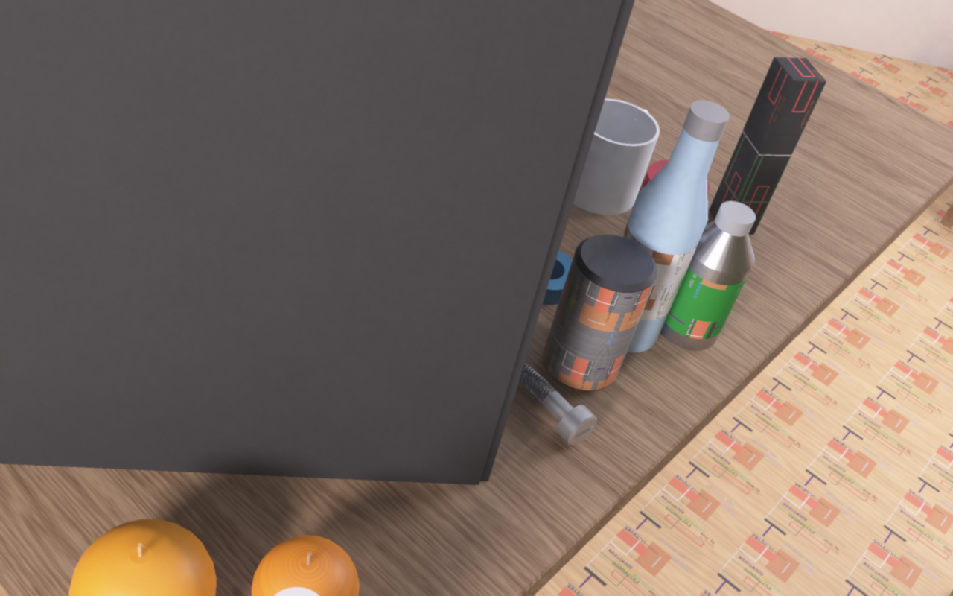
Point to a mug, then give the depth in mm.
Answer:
(616, 161), 966 mm

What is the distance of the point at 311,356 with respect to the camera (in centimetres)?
62.9

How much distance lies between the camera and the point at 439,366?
25.37 inches

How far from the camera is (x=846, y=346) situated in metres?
2.000

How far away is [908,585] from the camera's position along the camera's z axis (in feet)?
5.242

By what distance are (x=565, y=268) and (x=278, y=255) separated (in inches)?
15.42

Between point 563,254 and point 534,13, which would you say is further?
point 563,254

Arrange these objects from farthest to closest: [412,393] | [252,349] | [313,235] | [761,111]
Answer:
[761,111], [412,393], [252,349], [313,235]

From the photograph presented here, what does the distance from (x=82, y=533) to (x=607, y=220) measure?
0.577m

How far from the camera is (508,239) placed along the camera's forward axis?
22.58 inches

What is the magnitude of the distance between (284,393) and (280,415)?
0.074ft

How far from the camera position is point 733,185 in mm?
999

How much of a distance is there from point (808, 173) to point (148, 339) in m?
0.806

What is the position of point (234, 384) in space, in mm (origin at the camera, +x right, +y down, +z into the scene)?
(-157, 56, 642)

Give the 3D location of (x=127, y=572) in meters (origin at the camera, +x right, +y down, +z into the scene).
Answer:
(-0.197, 0.155, 0.559)

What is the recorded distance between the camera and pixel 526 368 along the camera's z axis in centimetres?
80.5

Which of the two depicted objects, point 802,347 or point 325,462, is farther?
point 802,347

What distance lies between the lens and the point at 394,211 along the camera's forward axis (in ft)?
1.814
